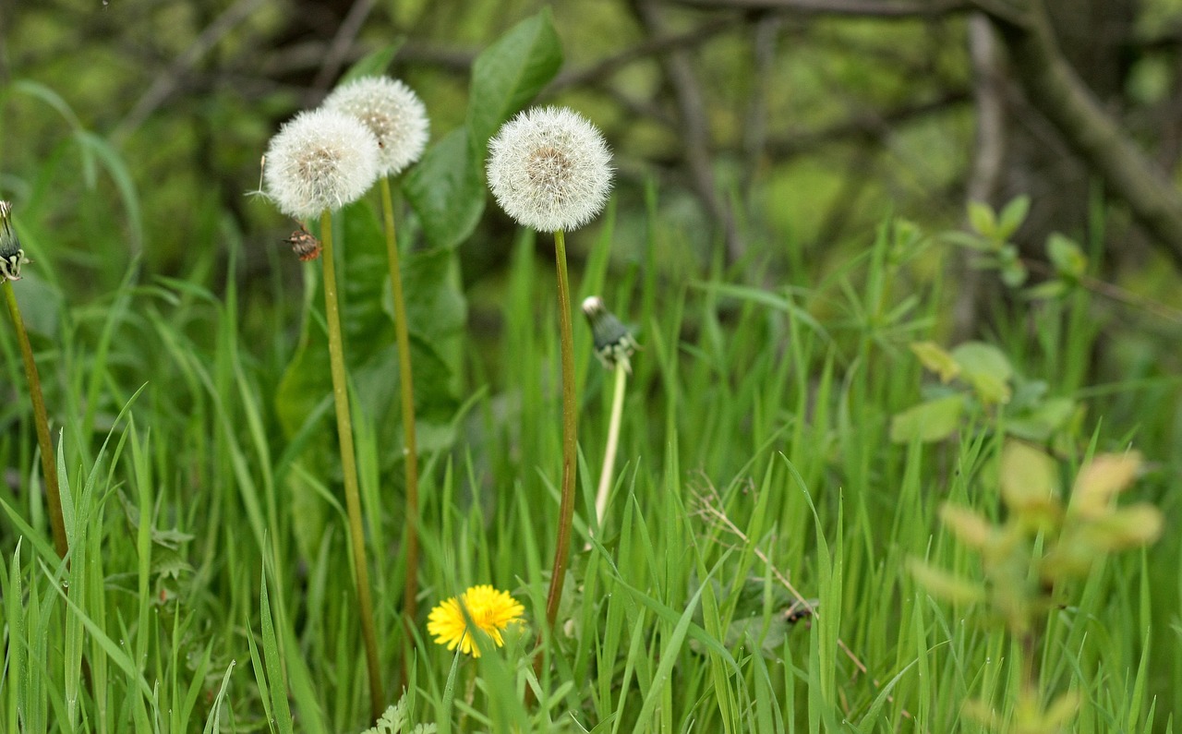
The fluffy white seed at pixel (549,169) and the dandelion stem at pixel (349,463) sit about 13 cm from each other.
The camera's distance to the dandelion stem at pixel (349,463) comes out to 47 cm.
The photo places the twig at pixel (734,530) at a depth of 49 cm.
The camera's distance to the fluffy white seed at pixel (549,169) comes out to 43 cm.
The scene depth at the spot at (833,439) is 59 cm.
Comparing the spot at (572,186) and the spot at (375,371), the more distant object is the spot at (375,371).
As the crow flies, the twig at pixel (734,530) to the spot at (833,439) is 12 cm.
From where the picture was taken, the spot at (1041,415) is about 59 cm away.
